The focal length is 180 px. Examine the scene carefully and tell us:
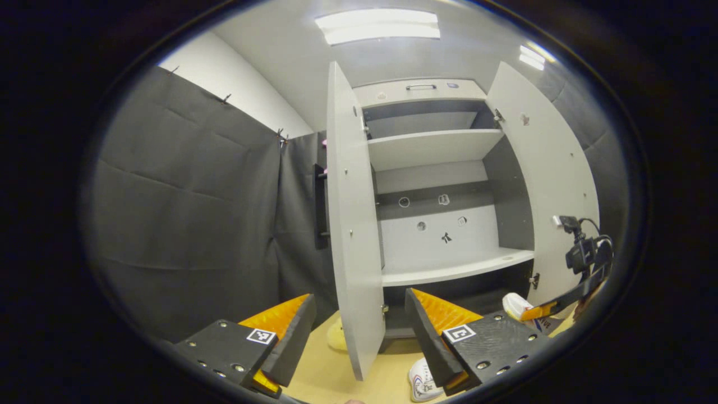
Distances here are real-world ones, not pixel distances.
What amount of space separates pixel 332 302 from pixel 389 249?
40.9cm

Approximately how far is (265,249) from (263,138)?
0.96 metres

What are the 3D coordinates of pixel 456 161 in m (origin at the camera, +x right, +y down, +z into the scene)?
(0.437, -0.214, 0.692)

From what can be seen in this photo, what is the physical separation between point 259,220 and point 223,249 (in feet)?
0.95

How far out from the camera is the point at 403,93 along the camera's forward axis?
0.57 meters

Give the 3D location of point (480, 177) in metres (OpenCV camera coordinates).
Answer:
(0.544, -0.135, 0.656)

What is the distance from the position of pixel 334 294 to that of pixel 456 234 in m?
0.62

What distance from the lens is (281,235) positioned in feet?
2.80

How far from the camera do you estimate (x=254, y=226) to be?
34.82 inches

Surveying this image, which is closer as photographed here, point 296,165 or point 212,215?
point 212,215

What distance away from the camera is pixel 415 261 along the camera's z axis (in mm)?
662

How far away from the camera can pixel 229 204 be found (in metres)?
0.86

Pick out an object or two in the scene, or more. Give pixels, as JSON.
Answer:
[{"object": "shoe cabinet", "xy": [432, 151]}]

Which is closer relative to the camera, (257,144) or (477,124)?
(477,124)

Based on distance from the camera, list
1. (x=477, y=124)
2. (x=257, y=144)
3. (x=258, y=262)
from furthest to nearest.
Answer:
(x=257, y=144) > (x=258, y=262) > (x=477, y=124)

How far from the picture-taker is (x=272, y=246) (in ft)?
2.78

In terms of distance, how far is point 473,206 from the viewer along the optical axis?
2.087 ft

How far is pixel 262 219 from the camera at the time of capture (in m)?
0.89
